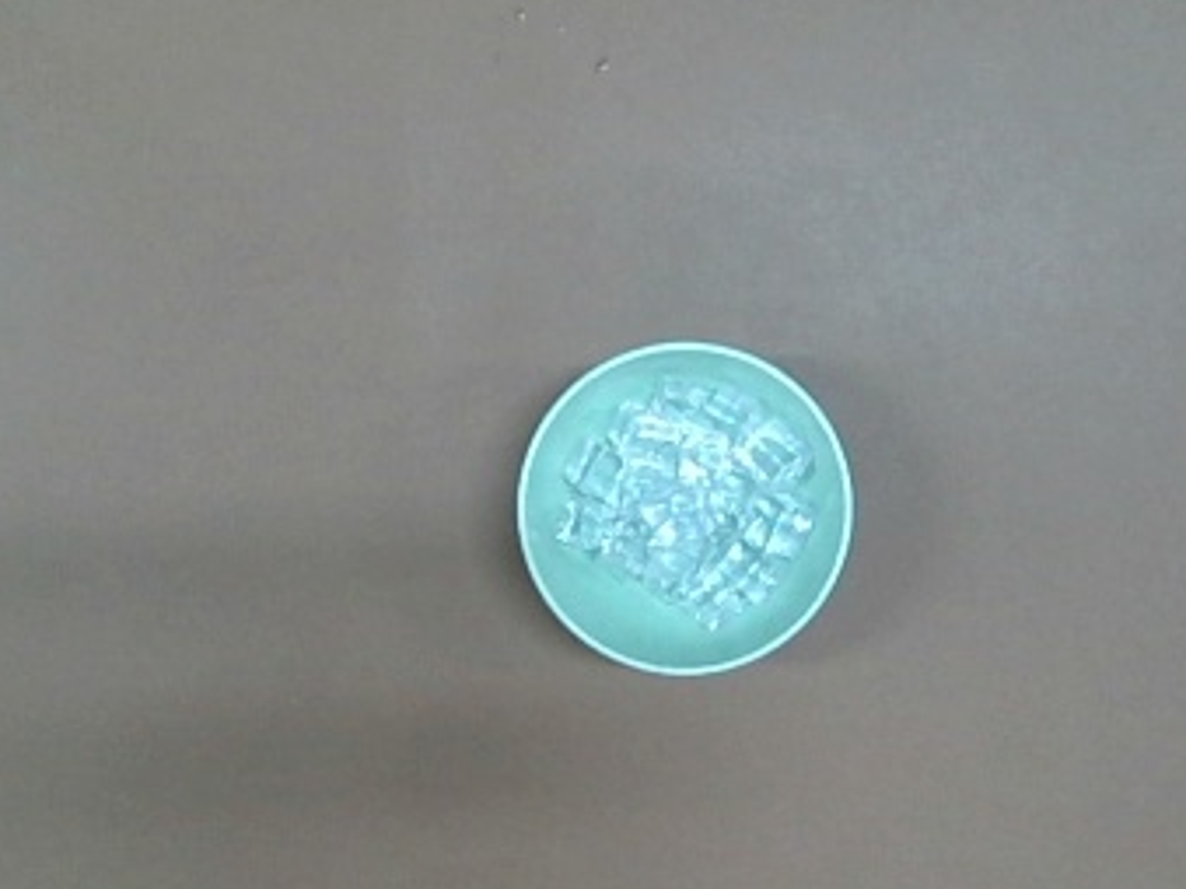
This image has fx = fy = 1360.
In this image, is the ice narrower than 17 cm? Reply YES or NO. YES.
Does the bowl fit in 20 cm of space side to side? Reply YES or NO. YES.
